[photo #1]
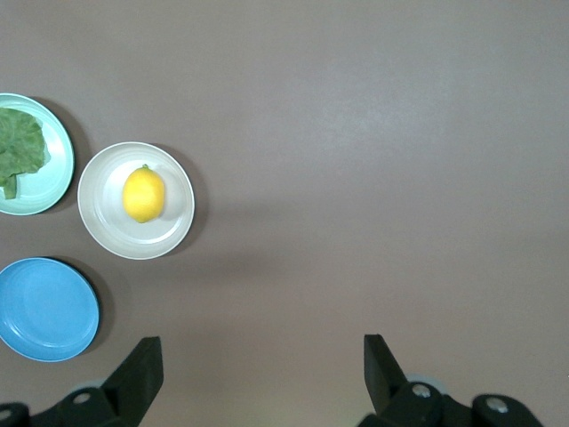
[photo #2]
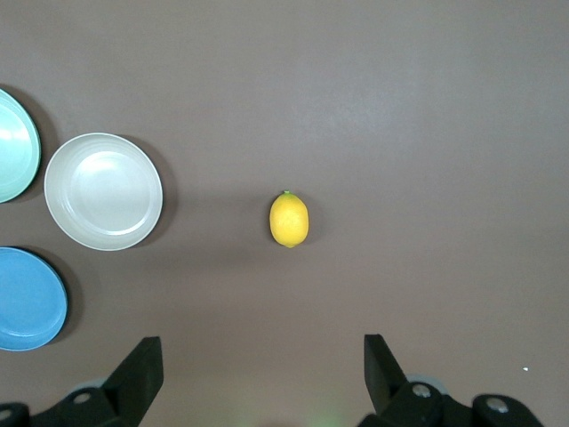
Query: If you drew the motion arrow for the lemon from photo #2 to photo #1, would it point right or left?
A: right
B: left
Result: B: left
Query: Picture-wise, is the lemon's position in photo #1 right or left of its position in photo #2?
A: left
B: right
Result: A: left
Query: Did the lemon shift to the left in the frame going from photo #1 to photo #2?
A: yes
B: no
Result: B: no
